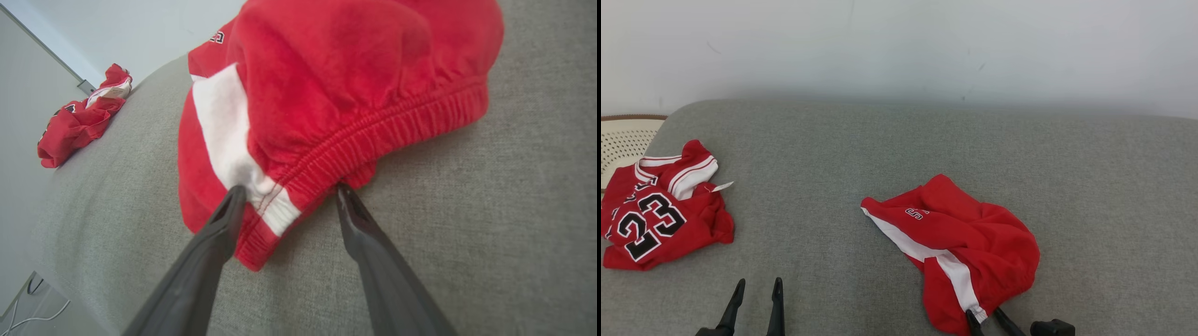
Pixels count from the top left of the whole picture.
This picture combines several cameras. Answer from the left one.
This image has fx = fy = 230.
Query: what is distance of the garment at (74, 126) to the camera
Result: 32.0 cm or so.
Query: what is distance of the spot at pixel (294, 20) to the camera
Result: 8.4 cm or so.
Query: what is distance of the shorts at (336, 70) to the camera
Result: 8.4 cm or so.
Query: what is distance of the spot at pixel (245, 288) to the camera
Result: 11.7 cm or so.
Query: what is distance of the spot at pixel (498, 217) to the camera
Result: 8.7 cm or so.
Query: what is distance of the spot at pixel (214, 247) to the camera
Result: 7.5 cm or so.
